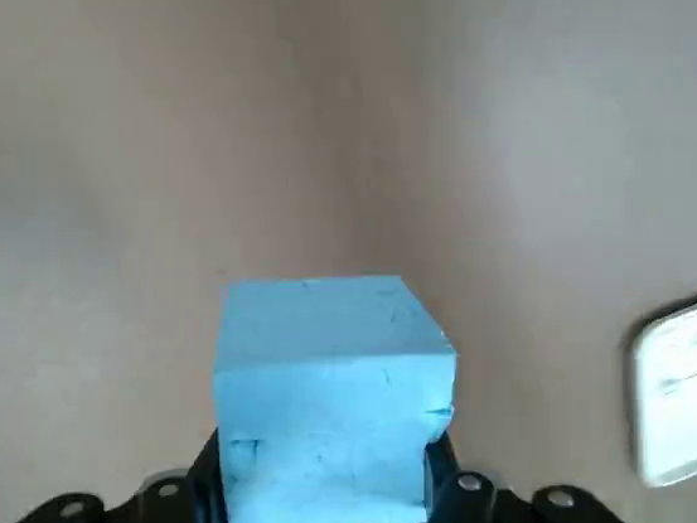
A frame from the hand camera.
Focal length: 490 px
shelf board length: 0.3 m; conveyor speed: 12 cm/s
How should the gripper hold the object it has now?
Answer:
Grip it gently but firmly from both sides, since its surface is already nicked.
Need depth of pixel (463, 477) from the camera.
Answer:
4.3 inches
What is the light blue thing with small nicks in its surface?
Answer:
It looks like a block, possibly made of foam.
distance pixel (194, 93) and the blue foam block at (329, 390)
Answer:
10.8 inches
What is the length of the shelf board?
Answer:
0.3 m
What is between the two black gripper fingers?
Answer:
The blue block
